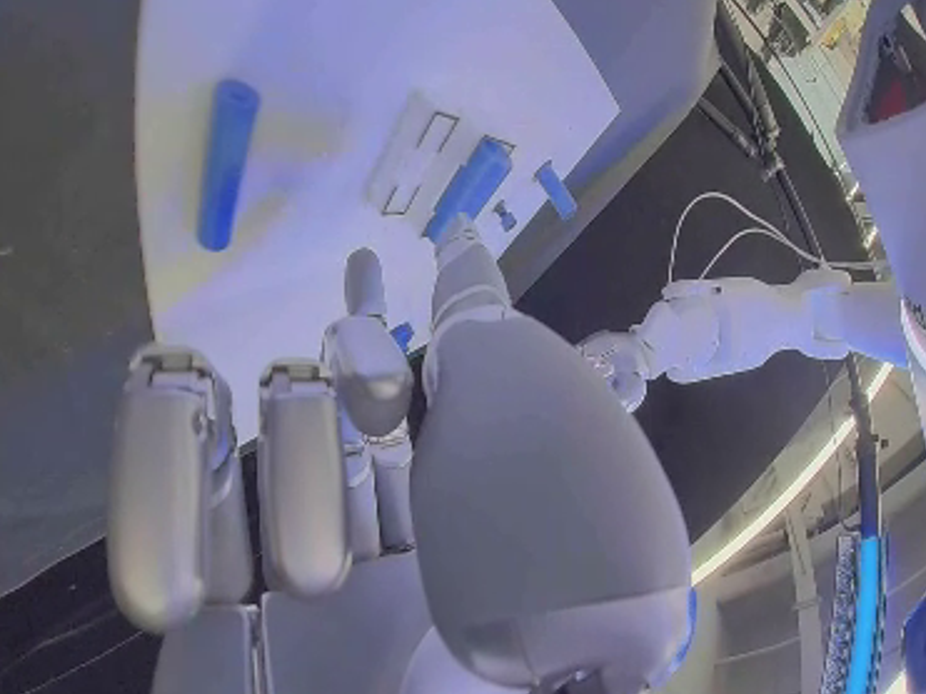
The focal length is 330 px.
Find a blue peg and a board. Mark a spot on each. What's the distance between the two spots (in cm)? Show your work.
Blue peg: at (225, 161), depth: about 8.5 cm
Board: at (413, 153), depth: about 14.9 cm
Offset in the image plane: about 6.1 cm
Depth offset = 14.9 - 8.5 = 6.4 cm
Straight-line distance = sqrt(offset in the image plane^2 + depth offset^2) = sqrt(6.1^2 + 6.4^2) = 8.8 cm
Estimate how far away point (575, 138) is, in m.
0.271
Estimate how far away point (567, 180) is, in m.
0.350
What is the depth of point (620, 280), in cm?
66.1
